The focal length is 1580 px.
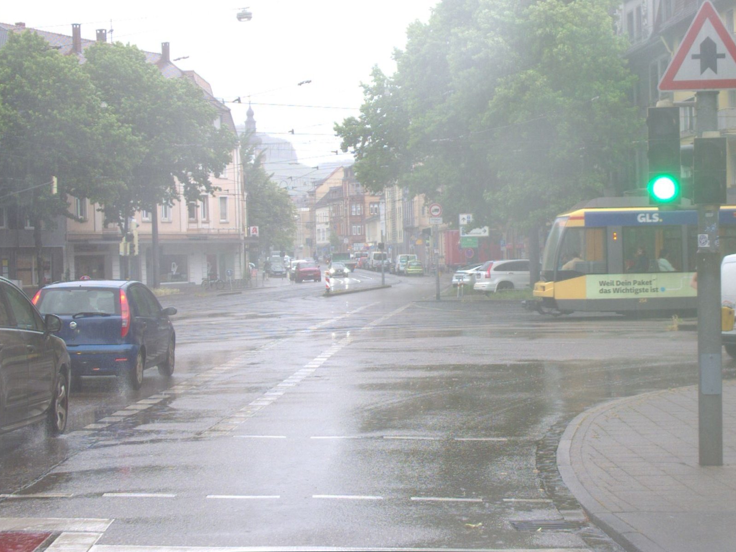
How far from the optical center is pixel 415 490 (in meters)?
11.8

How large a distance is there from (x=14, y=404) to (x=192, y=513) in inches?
121

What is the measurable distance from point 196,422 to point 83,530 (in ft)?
22.4

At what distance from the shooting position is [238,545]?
30.2 feet

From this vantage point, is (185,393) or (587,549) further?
(185,393)

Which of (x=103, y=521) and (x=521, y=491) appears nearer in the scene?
(x=103, y=521)

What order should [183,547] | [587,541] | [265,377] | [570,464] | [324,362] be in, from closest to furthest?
[183,547] → [587,541] → [570,464] → [265,377] → [324,362]

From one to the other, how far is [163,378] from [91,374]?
6.42ft

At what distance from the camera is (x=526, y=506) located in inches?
425

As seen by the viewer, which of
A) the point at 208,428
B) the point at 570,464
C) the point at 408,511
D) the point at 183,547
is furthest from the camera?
the point at 208,428

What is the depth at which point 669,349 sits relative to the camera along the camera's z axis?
12.8 m

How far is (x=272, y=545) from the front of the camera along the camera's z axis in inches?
360

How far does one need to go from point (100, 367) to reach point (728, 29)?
33.9 ft

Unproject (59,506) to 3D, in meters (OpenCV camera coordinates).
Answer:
(-2.05, 1.52, 10.47)

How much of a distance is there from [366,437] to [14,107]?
67.0 meters

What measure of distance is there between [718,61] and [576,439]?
4.11 metres

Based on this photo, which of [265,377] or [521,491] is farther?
[265,377]

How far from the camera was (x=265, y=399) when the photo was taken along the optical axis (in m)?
19.3

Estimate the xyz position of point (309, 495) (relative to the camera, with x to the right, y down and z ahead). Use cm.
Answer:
(-41, 155, 1121)

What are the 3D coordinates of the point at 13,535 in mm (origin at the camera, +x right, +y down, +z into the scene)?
(-2060, 1495, 9136)

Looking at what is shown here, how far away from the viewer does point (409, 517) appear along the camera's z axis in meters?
10.2

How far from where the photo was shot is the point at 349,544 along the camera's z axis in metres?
9.16

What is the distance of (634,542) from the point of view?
30.3ft
